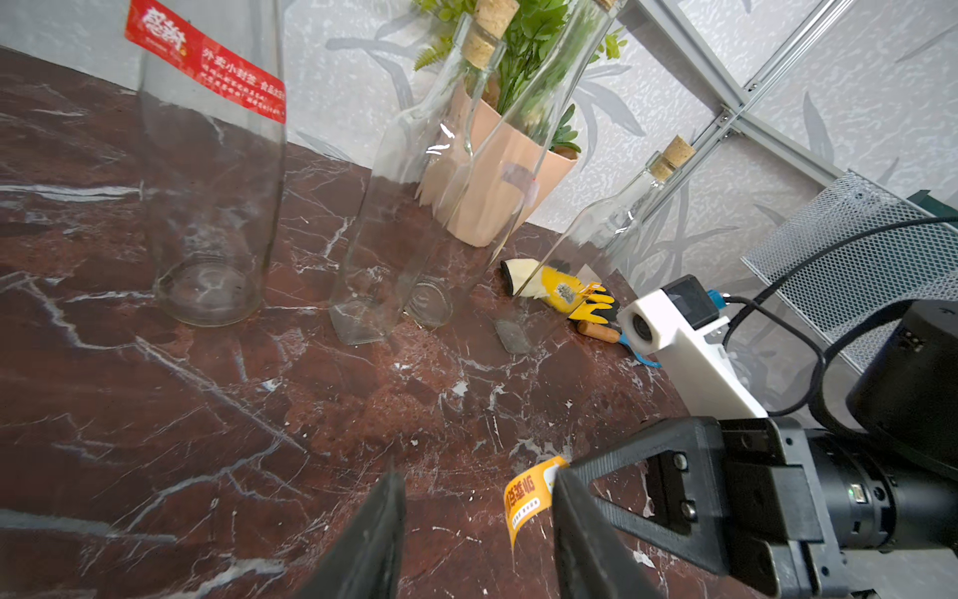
Operator: Based on the hand-eye camera, up or down to aim at the orange label at (527, 495)?
1. down
2. up
Robot: 1. down
Operator: can u tell if the bottle at (550, 283) is left or right of gripper
1. right
2. left
Robot: 1. right
Operator: The orange label at (527, 495) left of the gripper?
1. Yes
2. No
Robot: 2. No
Operator: I'd like the distance from the camera to the orange label at (527, 495).
1. 706 mm
2. 441 mm
3. 172 mm
4. 276 mm
Robot: 3. 172 mm
